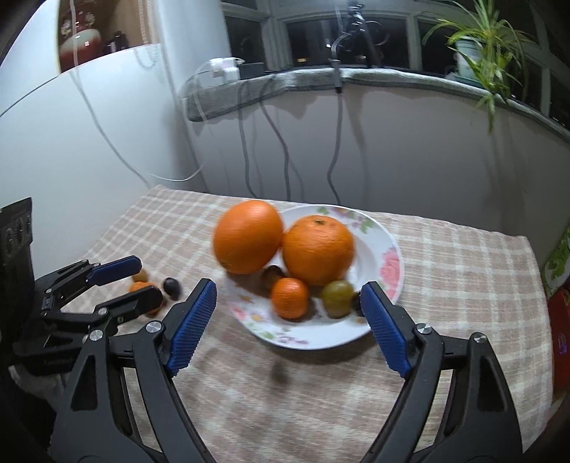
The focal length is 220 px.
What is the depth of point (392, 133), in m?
0.370
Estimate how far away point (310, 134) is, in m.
0.445
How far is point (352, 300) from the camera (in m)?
0.170
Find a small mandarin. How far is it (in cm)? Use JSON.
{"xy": [289, 297], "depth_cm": 17.8}
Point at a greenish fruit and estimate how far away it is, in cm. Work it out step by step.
Pixel: (338, 297)
Endpoints: (323, 306), (354, 291)
Apparent size = sqrt((354 - 323)**2 + (306 - 291)**2) = 34 px
Physical size ~ 2.9 cm
Distance from the camera = focal length * physical size / apparent size = 220 * 2.9 / 34 = 18.8 cm
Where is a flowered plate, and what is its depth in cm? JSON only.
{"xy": [387, 264], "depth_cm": 19.9}
